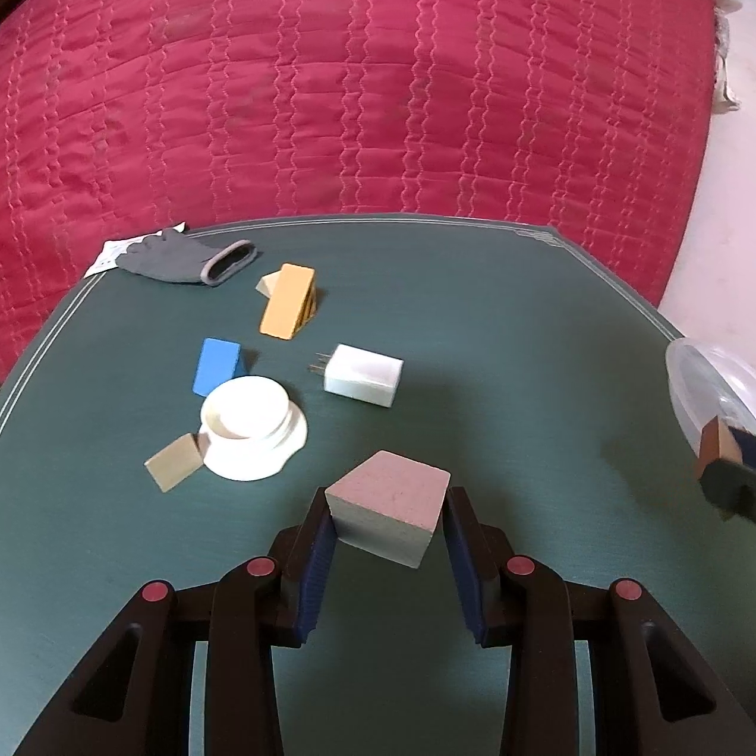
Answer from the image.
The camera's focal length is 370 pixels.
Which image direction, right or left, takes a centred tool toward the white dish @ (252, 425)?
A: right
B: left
B

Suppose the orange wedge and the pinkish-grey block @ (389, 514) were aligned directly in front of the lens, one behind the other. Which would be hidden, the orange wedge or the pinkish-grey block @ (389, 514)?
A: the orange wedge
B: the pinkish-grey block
A

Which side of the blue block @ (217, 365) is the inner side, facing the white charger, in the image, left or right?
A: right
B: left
A

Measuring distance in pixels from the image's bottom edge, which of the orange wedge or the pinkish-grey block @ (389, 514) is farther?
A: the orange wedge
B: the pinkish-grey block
A

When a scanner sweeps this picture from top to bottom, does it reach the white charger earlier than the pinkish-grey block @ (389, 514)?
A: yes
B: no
A

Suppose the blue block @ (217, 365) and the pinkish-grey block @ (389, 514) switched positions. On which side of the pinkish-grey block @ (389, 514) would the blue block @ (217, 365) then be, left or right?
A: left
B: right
B

